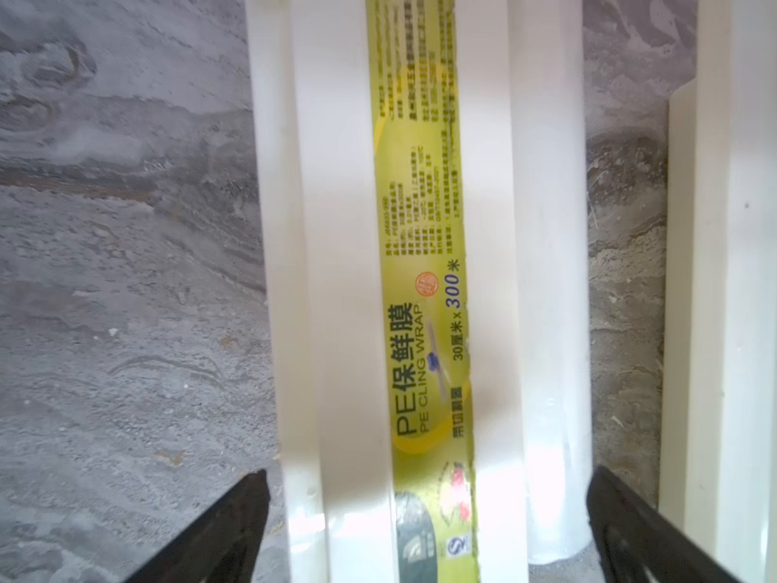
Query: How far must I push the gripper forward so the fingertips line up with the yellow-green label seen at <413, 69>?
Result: 1.7 inches
